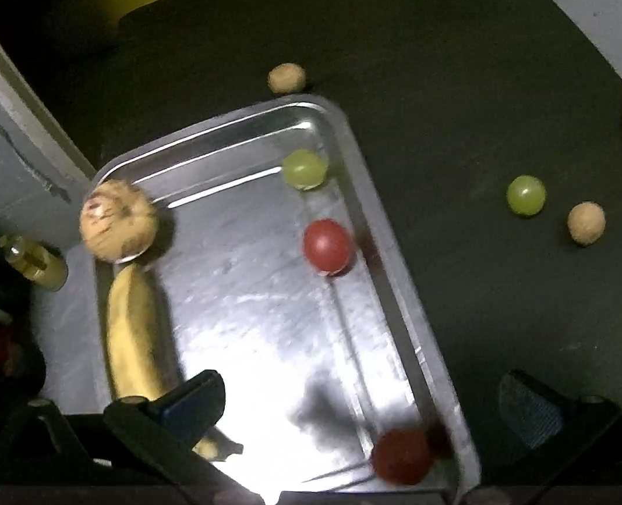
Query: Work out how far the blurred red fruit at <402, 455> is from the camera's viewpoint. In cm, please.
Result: 19.3
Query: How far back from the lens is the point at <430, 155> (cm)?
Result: 29.6
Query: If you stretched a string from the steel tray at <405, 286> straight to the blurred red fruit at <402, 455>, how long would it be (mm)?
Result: 95
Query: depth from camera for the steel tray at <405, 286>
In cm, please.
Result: 24.2
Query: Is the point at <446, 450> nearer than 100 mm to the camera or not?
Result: No.
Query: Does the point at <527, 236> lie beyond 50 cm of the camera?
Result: No.
